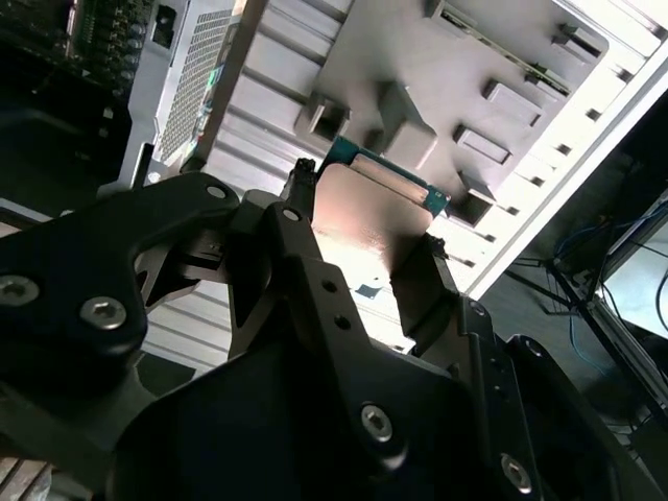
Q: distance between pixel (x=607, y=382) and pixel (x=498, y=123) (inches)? As the crow flies, pixel (x=607, y=382) to pixel (x=498, y=123) is 74 inches.
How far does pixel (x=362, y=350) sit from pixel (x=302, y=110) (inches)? In the real scene, pixel (x=302, y=110) and pixel (x=362, y=350) are separated by 14 inches, point to point.
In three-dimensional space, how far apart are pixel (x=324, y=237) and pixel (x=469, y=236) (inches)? A string stretched from pixel (x=324, y=237) to pixel (x=469, y=236) would measure 14 inches.
